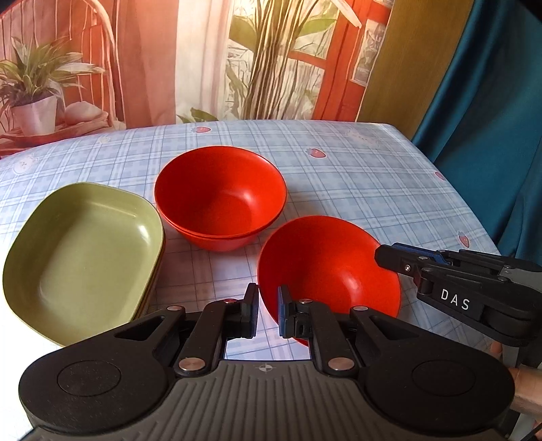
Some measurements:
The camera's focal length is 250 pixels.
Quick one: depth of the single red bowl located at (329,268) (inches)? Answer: Around 9 inches.
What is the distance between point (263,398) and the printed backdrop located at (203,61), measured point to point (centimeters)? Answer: Around 51 centimeters.
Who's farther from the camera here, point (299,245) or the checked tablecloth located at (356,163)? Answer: The checked tablecloth located at (356,163).
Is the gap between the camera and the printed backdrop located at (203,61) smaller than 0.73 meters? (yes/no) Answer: Yes.
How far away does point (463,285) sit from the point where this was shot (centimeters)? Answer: Around 11 centimeters.
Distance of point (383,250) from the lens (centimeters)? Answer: Around 20 centimeters.
